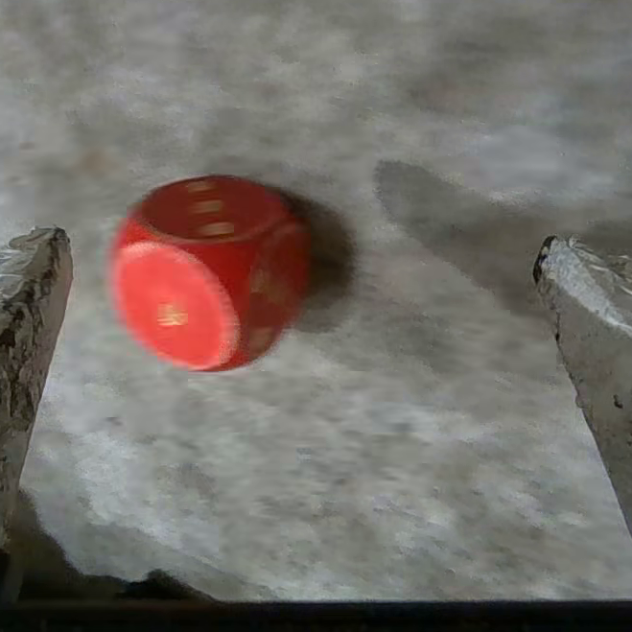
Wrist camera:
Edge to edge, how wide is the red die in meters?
Looks like 0.06m.

